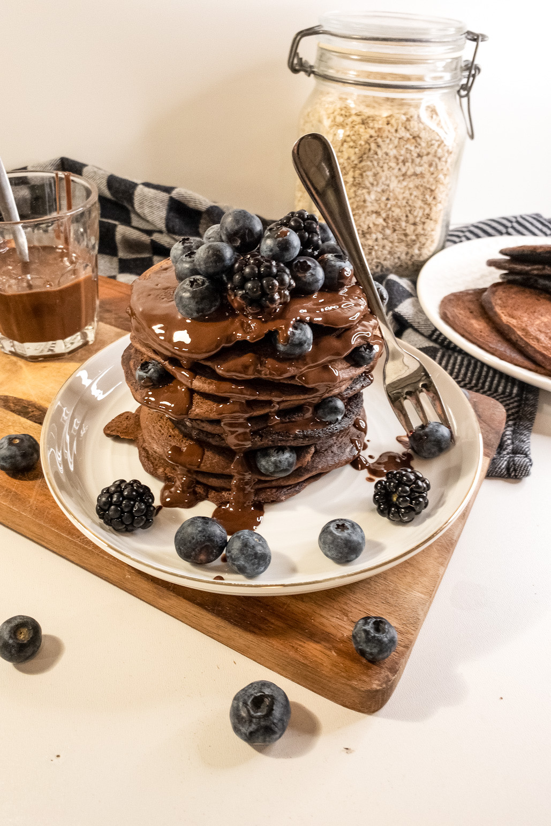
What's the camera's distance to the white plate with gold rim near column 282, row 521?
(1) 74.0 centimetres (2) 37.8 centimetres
2
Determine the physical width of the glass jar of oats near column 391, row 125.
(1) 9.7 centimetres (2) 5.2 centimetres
1
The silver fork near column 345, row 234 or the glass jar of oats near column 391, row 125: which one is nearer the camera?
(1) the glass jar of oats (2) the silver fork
2
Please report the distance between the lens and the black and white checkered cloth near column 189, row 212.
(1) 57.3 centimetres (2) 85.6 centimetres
1
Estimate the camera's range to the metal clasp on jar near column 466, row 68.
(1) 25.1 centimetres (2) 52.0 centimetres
2
